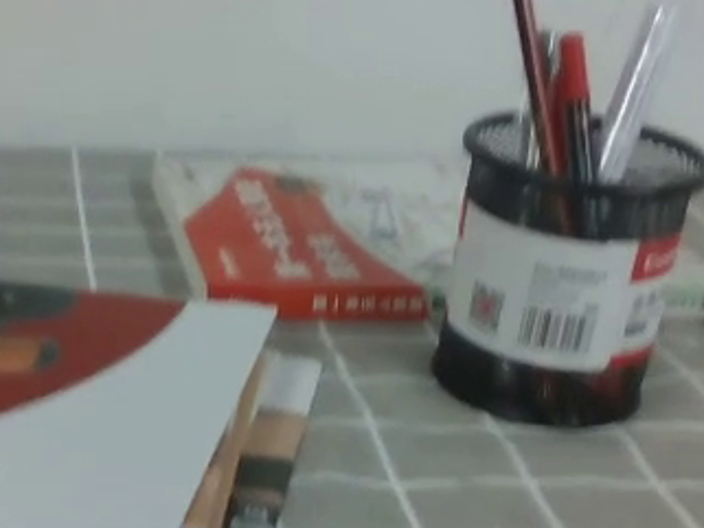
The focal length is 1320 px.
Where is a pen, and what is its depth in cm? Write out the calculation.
Pixel: (628, 106)
Edges: (604, 181), (660, 8)
Size in the image = sqrt((660 - 604)**2 + (181 - 8)**2) = 182 px
Physical size ~ 6.5 cm
Depth = focal length * physical size / size in the image = 1320 * 6.5 / 182 = 47.1 cm
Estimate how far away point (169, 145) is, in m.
0.782
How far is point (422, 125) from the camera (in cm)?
78.8
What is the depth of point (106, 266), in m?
0.626
